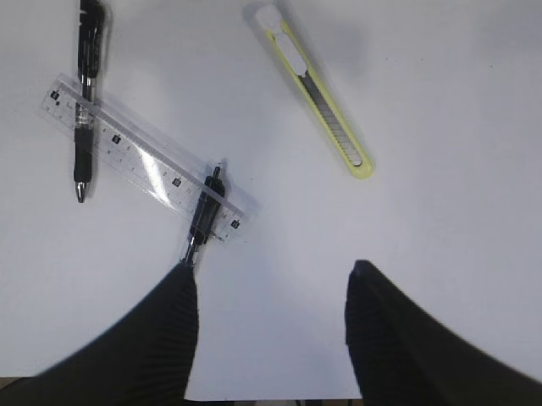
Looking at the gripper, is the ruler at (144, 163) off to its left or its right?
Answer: left
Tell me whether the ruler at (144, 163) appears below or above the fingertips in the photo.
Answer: above
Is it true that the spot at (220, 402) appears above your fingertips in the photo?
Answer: no
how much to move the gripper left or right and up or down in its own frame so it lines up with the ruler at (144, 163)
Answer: left 3.2 inches, down 1.2 inches
